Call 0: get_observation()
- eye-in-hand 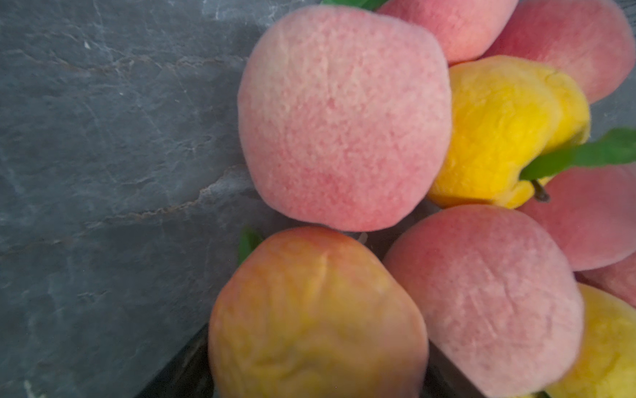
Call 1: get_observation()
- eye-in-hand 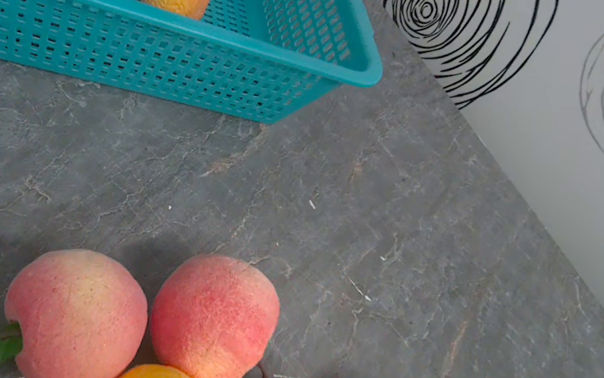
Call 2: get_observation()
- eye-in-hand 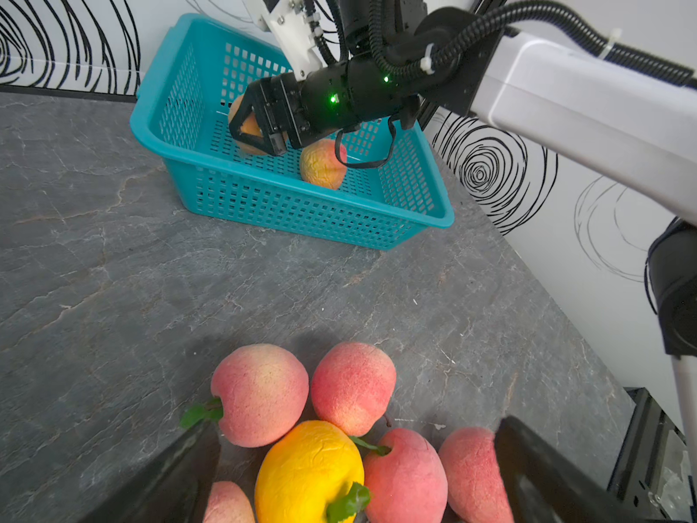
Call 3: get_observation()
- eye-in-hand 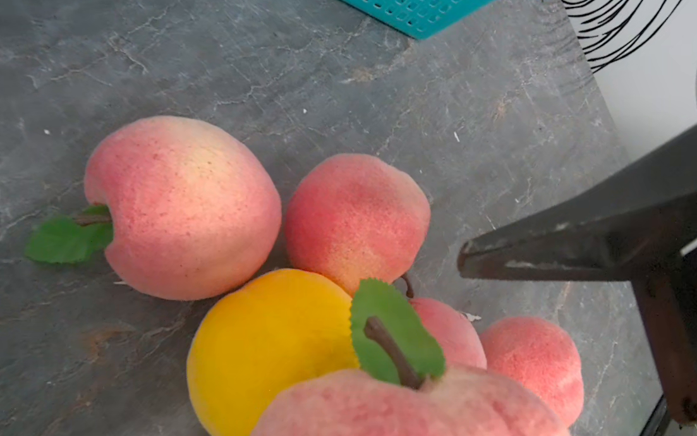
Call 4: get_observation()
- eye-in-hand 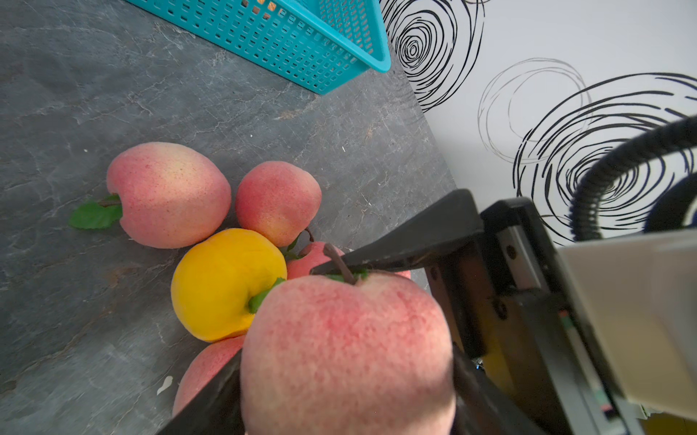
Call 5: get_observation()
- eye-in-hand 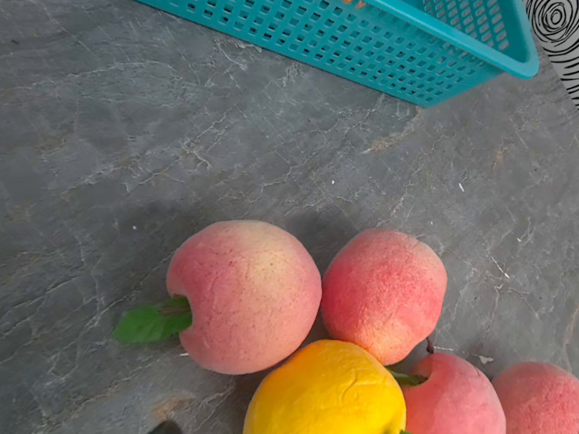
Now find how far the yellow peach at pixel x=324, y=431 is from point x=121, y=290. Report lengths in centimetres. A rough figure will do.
13 cm
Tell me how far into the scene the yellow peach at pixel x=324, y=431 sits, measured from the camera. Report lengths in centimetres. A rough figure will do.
18 cm
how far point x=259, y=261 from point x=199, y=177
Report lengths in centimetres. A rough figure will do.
10 cm
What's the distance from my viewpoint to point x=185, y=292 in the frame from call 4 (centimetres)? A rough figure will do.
16 cm
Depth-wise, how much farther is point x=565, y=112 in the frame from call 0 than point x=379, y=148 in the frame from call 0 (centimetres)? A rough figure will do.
4 cm
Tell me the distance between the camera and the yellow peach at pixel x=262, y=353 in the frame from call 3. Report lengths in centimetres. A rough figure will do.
16 cm
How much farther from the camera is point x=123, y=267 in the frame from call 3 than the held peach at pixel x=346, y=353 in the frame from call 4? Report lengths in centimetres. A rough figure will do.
11 cm
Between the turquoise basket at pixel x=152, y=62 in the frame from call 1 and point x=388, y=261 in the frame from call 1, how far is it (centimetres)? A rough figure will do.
28 cm
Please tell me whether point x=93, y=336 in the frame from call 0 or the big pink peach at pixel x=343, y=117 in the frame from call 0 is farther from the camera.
point x=93, y=336 in the frame from call 0
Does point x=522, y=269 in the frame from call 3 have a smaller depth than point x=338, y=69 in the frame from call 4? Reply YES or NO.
YES
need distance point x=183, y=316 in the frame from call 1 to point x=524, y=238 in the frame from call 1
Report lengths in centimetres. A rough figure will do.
49 cm
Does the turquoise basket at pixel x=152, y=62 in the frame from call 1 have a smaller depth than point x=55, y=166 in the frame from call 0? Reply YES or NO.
NO
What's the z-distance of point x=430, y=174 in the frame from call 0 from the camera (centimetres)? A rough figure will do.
8 cm
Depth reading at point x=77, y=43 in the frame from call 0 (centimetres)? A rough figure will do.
10 cm
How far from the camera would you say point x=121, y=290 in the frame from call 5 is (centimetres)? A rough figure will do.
24 cm
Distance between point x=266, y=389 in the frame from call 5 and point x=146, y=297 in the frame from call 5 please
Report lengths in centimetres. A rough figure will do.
8 cm
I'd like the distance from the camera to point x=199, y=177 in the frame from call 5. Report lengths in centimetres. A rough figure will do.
28 cm
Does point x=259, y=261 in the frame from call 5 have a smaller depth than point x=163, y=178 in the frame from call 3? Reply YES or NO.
NO
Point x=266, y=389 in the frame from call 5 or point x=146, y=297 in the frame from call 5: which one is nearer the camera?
point x=266, y=389 in the frame from call 5
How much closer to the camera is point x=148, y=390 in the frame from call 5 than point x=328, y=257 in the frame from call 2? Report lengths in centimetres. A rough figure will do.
17 cm
